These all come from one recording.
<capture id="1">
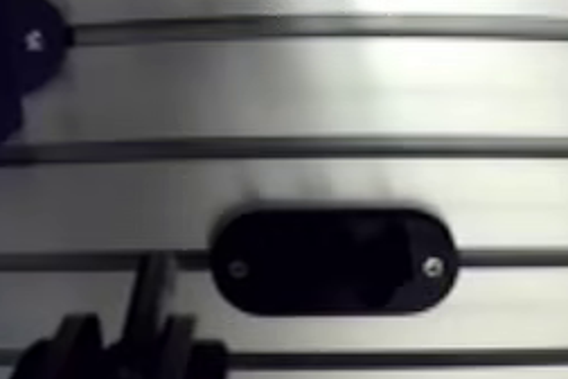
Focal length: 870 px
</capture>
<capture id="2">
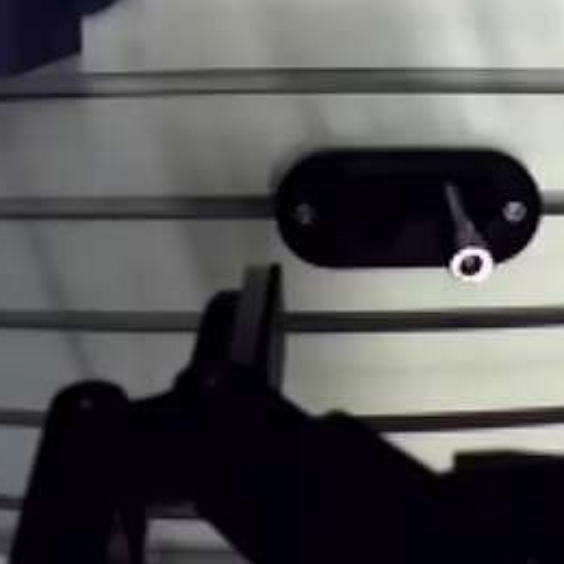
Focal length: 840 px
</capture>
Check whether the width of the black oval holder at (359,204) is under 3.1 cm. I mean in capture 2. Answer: no
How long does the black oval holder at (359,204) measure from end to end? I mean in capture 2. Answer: 10 cm
